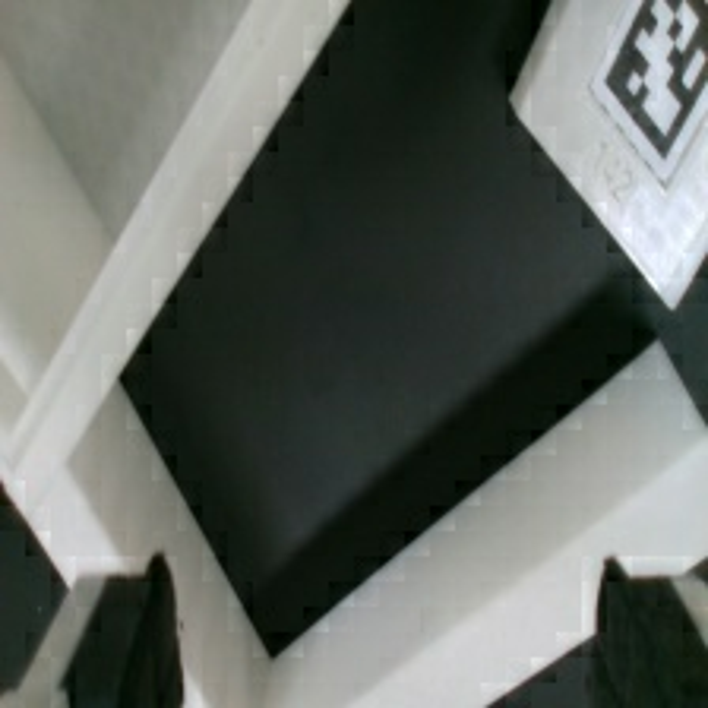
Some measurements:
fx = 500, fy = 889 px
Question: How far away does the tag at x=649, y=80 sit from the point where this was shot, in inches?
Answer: 5.1 in.

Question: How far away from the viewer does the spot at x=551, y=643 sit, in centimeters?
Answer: 14.0 cm.

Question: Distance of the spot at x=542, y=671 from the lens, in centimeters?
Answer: 18.5 cm.

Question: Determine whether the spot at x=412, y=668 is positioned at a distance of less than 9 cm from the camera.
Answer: No.

